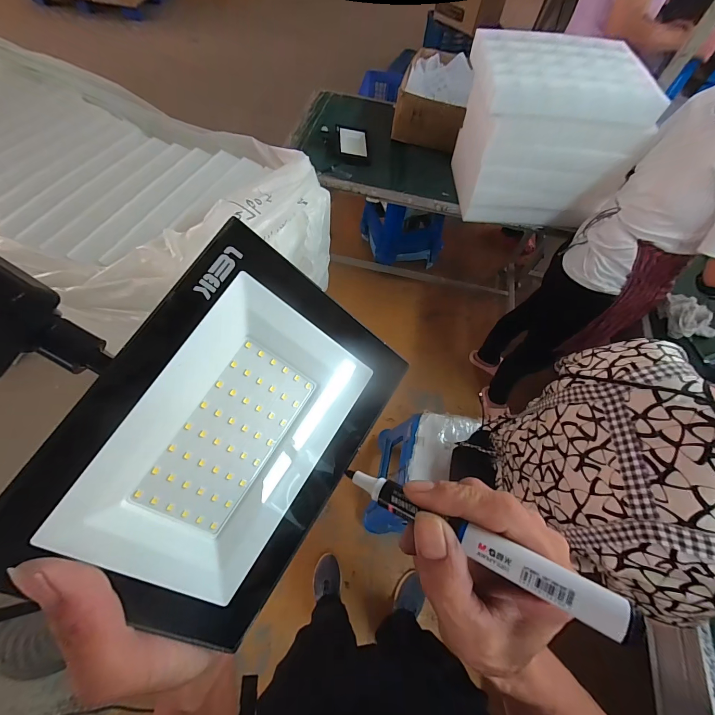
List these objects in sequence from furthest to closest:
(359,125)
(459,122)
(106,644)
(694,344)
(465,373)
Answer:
(465,373) > (359,125) > (459,122) > (694,344) > (106,644)

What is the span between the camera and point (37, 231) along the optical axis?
71.1 centimetres

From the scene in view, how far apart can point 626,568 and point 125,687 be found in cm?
60.7

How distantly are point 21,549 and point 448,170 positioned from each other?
140.1 cm

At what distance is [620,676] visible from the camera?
2.362 feet

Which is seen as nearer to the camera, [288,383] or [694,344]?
[288,383]

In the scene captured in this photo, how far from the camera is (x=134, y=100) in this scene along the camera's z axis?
1024 mm

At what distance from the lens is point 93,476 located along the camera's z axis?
0.486 ft

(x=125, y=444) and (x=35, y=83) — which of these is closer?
(x=125, y=444)

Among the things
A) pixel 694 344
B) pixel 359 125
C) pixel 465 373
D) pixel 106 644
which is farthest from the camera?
pixel 465 373

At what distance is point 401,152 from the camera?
1304 millimetres

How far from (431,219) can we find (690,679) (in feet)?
6.124

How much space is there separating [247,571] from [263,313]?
5.41 inches

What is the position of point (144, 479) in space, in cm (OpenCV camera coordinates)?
(-10.4, 5.9, 16.4)

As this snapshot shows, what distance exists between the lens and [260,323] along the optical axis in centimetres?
18.0

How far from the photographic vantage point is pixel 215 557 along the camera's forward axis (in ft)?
0.580

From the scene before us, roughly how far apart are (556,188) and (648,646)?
1.185 metres

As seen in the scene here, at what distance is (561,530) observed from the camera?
56.0 centimetres

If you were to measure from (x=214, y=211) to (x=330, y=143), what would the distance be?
795 mm

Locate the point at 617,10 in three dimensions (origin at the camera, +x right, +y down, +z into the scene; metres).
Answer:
(0.957, -1.276, 1.234)

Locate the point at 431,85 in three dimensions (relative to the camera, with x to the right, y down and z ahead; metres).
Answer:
(0.309, -1.137, 1.399)

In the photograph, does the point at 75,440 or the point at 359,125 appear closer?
the point at 75,440

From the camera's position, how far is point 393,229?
1.785 metres
